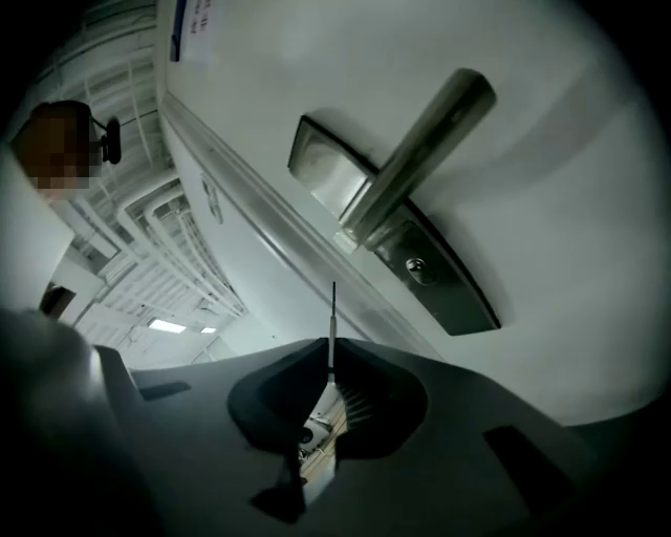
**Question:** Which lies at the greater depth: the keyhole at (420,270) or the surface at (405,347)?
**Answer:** the surface at (405,347)

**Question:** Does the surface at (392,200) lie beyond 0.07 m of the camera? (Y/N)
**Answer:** Y

